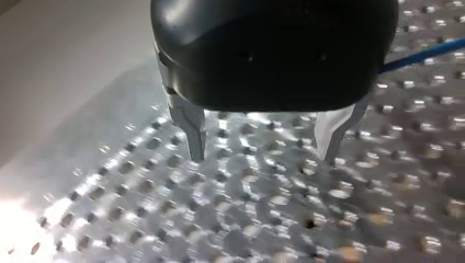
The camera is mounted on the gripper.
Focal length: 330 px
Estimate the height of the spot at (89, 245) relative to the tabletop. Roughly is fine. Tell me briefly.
Its height is 0 cm.
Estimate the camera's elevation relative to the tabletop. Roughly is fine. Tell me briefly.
The camera is at 15 cm.
